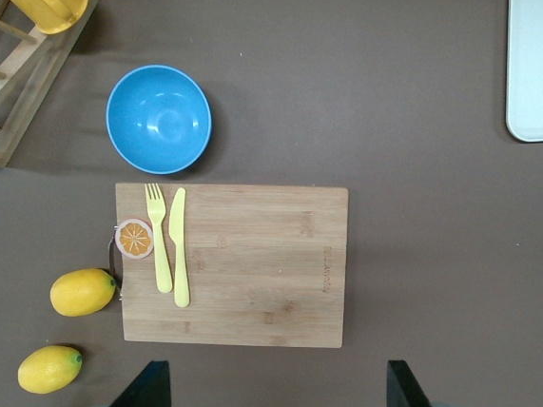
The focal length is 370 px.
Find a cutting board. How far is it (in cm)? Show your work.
Location: (247, 264)
Endpoints: (123, 260), (344, 268)
Size in the image = sqrt((344 - 123)^2 + (268 - 260)^2) = 221 px
True size: about 32.1 cm
Depth = focal length * true size / size in the image = 370 * 32.1 / 221 = 53.7 cm
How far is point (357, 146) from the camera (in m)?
0.515
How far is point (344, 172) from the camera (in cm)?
52.0
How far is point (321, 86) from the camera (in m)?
0.504
